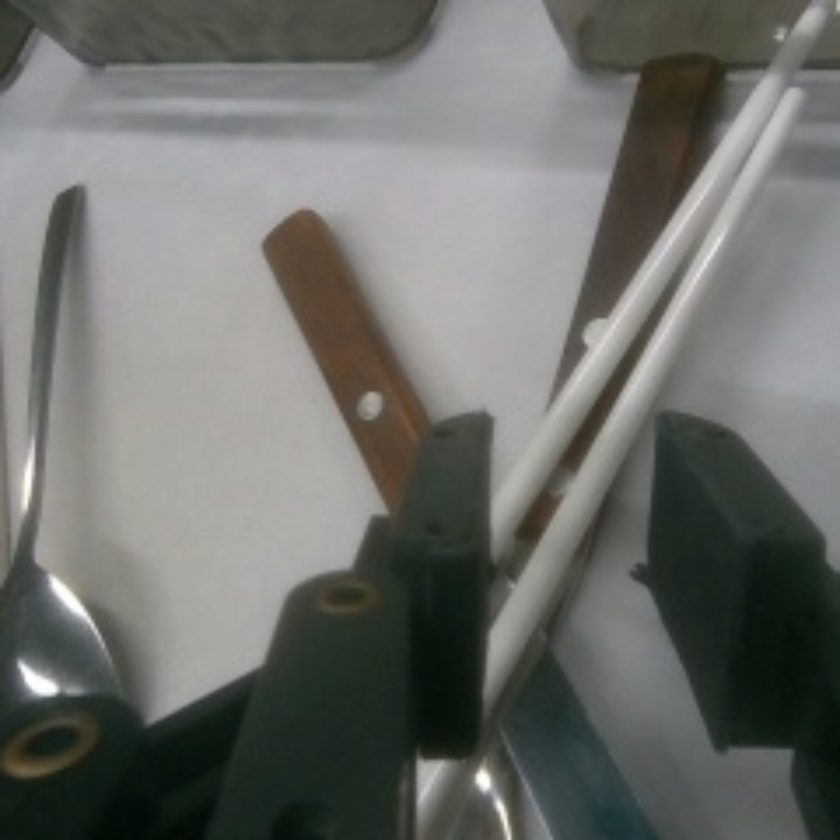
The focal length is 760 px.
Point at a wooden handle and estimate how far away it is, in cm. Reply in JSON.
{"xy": [383, 411], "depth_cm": 14.6}
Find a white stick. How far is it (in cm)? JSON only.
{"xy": [523, 484], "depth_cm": 12.6}
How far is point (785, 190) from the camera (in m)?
0.14
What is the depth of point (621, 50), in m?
0.15
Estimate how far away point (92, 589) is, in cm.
17.7
